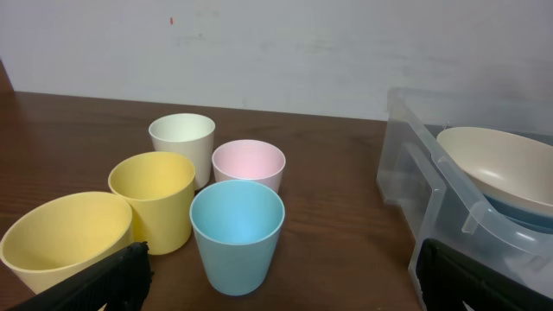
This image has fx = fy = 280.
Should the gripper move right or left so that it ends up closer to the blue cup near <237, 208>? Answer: left
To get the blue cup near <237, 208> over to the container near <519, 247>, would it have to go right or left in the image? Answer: right
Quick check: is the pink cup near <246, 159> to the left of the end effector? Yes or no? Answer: yes
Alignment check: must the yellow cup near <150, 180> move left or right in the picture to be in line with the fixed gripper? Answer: right
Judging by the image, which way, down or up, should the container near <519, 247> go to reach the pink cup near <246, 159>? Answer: up
